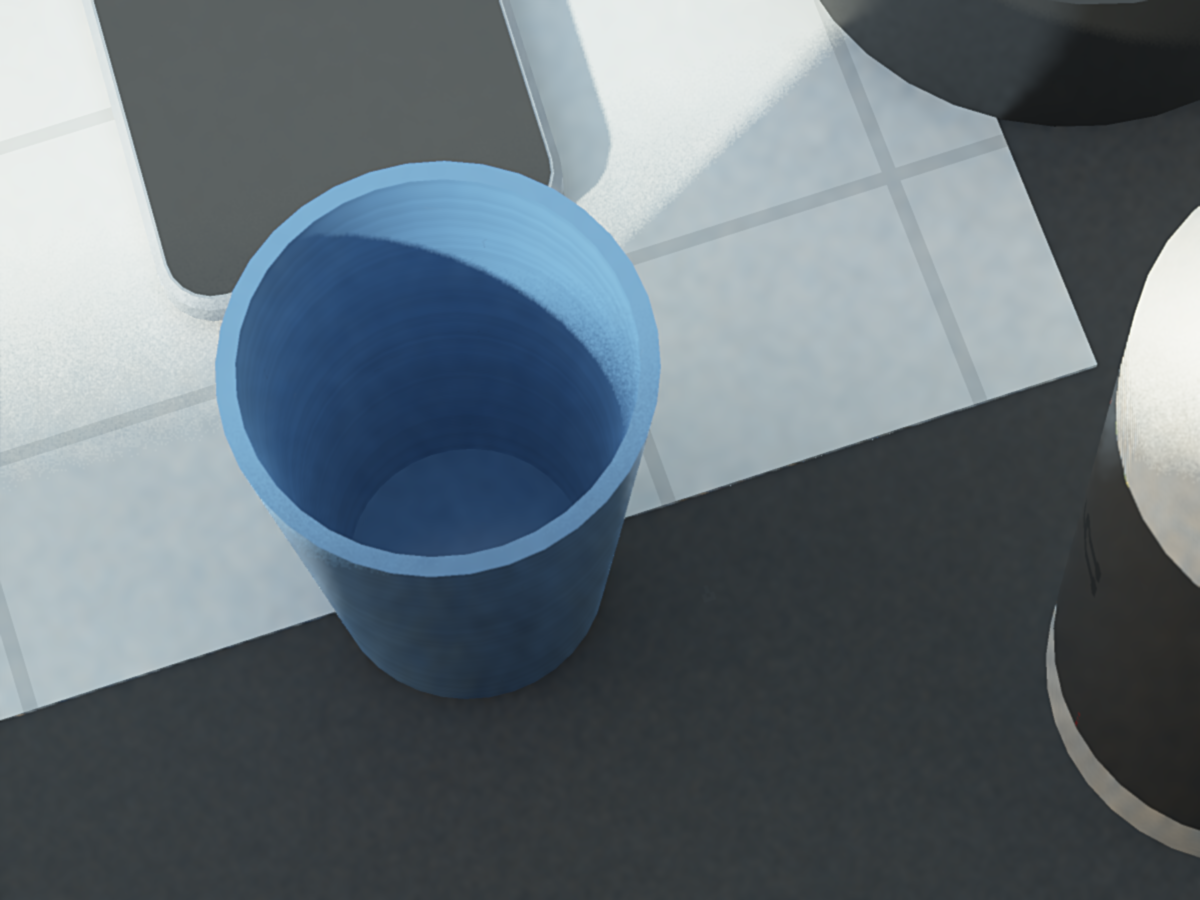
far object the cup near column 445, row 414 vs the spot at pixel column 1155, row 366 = the cup near column 445, row 414
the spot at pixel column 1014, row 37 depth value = 685 millimeters
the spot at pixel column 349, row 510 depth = 681 millimeters
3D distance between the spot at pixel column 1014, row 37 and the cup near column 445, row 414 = 116 millimeters
